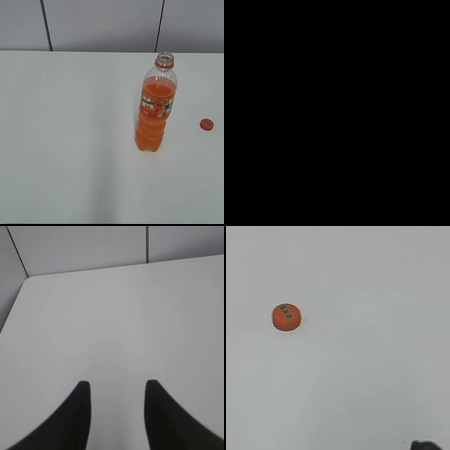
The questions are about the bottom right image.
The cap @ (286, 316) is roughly 3cm across.
